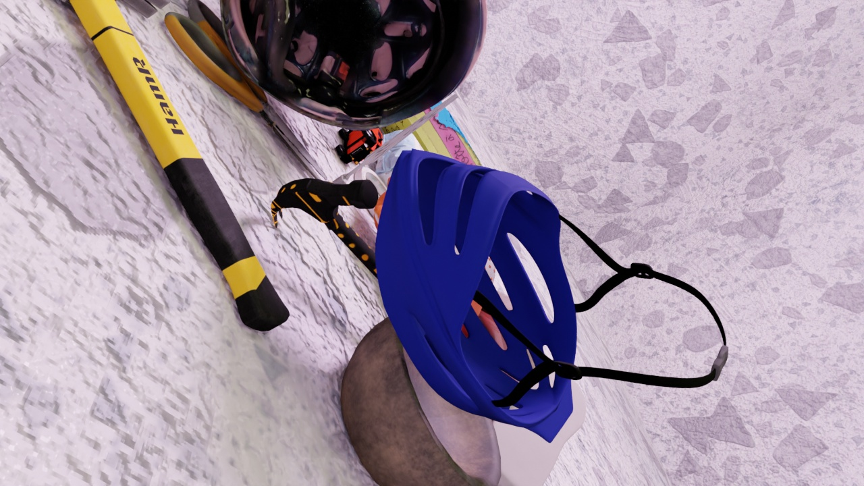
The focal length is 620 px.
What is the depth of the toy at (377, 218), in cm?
73.6
